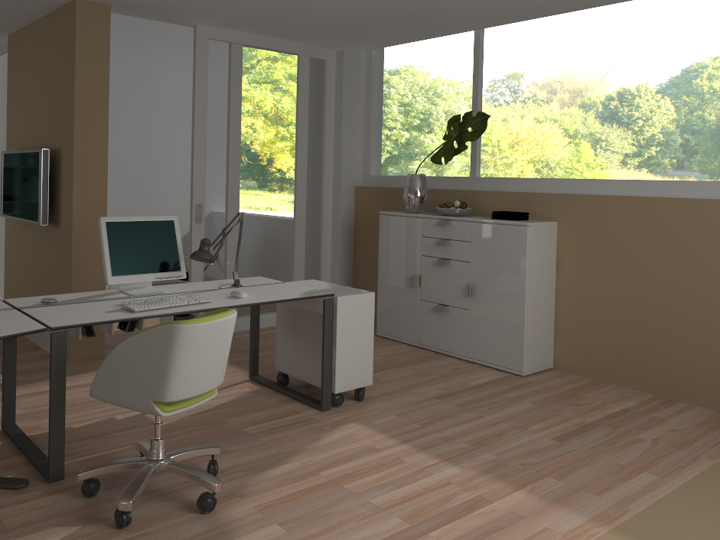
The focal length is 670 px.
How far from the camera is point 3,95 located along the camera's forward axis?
6.47 m

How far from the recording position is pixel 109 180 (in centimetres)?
786

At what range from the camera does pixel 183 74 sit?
27.2 feet

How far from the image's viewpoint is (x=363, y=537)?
2.72 metres

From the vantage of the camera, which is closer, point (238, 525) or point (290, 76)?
point (238, 525)

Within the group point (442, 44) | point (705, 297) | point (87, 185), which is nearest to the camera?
point (705, 297)

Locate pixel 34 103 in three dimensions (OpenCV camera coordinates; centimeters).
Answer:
(-272, -138, 545)

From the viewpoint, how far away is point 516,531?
2.80 m

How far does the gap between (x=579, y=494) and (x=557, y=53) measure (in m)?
3.25

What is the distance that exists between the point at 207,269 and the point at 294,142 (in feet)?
4.72

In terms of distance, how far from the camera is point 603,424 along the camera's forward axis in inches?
158

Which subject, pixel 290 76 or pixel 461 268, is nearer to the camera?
pixel 461 268

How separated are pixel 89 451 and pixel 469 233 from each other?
3.00 m

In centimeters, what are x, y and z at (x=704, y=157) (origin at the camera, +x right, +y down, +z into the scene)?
(220, -72, 429)

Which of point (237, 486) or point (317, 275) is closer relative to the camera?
point (237, 486)

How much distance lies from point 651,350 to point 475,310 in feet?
4.03

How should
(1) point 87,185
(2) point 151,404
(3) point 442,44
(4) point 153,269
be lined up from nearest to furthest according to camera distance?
(2) point 151,404 → (4) point 153,269 → (1) point 87,185 → (3) point 442,44

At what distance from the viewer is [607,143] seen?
15.6ft

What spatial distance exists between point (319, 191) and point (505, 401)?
298 cm

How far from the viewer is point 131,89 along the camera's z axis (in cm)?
787

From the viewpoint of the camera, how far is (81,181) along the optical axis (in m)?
4.85

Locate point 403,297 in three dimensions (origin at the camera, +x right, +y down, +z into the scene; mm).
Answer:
(365, 229, 5726)

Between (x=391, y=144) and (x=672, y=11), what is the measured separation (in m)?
2.76
